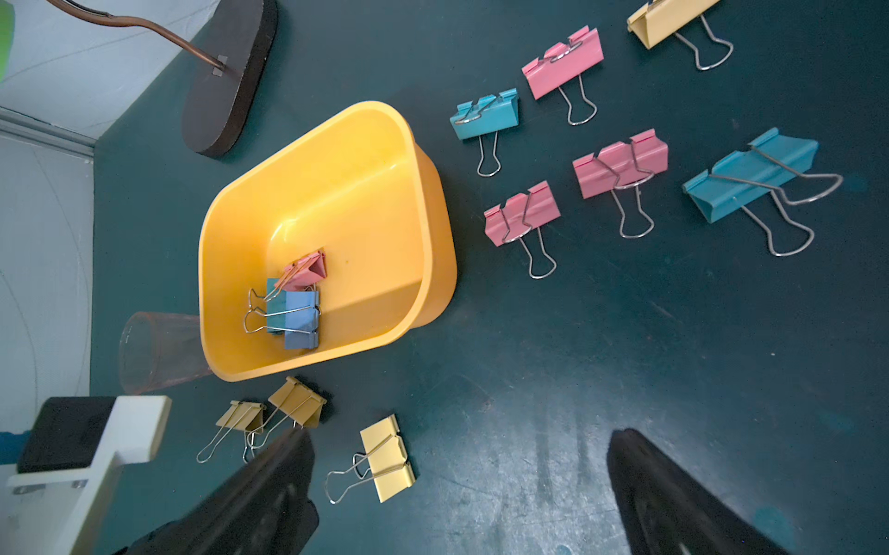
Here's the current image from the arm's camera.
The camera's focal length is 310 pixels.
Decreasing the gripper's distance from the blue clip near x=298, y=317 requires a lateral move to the left.
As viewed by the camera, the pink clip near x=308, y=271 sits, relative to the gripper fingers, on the left.
